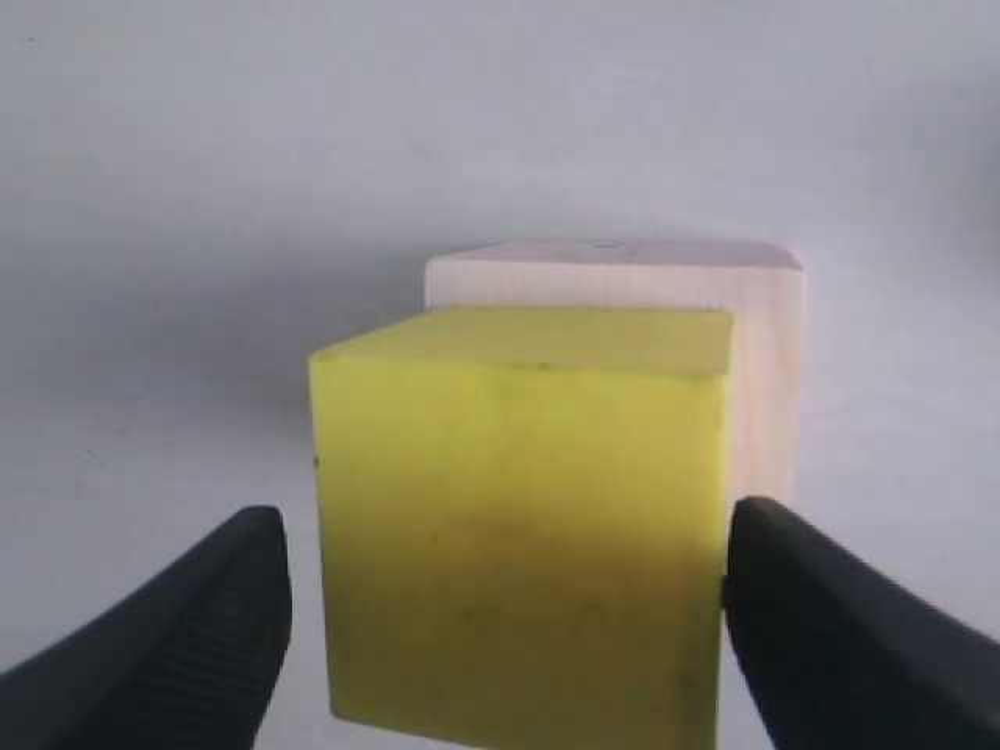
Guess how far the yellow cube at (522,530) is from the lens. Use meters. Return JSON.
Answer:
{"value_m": 0.107}
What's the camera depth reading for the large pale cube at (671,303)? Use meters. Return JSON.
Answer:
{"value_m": 0.154}
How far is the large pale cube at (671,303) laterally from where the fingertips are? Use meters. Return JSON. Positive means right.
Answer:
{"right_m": 0.034}
